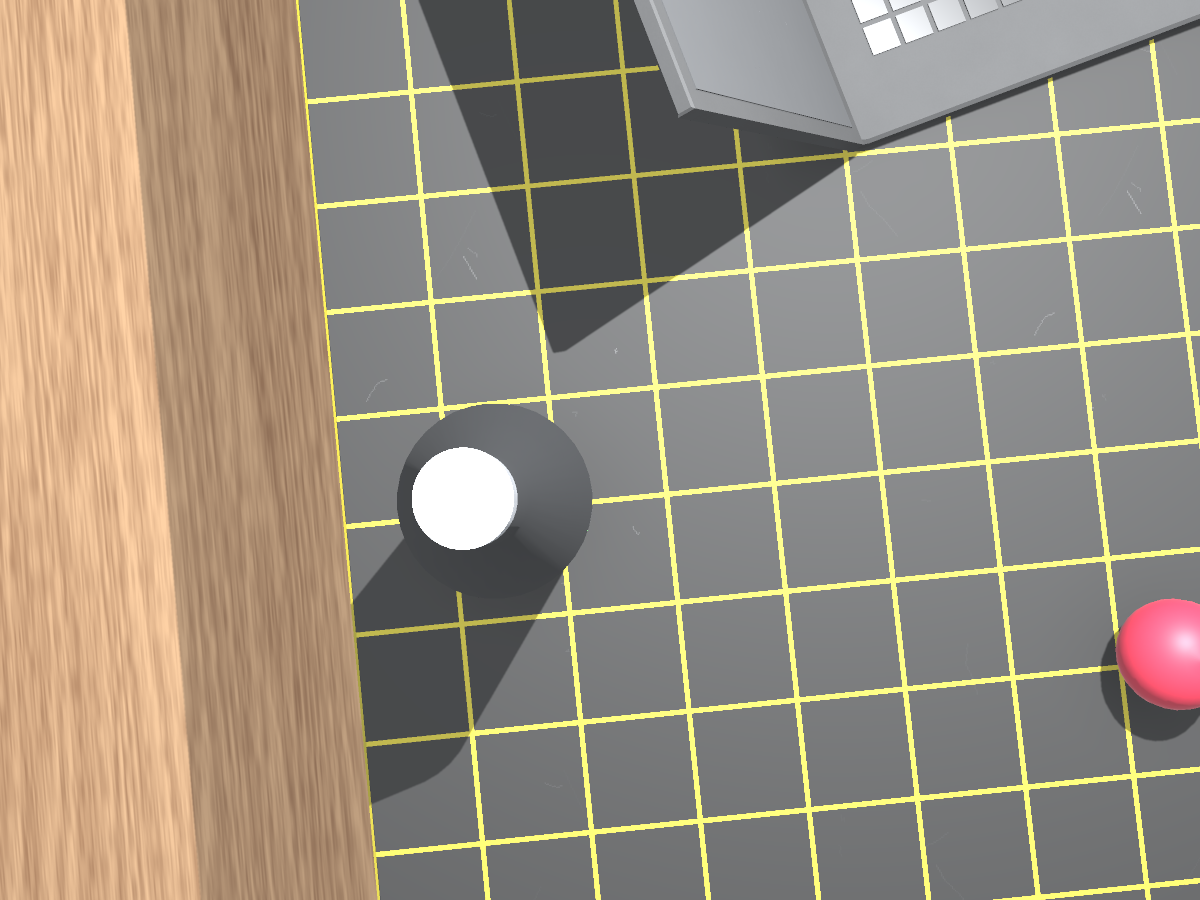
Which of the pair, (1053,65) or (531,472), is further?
(1053,65)

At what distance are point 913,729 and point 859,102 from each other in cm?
34.0

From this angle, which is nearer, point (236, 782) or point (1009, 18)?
point (1009, 18)

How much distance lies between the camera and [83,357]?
150.3 cm

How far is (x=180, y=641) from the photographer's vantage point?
148.7 centimetres

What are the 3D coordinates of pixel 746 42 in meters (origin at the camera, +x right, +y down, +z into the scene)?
(0.066, -0.184, 0.547)

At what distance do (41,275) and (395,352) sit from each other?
1.044 metres

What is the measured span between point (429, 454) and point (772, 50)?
0.893 ft

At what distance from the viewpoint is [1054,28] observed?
657mm

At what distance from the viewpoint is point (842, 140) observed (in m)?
0.624

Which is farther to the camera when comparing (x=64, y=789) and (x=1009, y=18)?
(x=64, y=789)

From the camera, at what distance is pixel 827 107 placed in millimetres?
619

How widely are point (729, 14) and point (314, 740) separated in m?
1.165

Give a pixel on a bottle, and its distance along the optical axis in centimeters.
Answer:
(487, 499), 35.4 centimeters

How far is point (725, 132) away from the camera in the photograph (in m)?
0.665

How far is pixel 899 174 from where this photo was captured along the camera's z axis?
66.5 centimetres

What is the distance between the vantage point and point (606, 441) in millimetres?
657

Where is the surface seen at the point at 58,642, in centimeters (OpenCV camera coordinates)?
(-66.6, 23.7, 148.6)
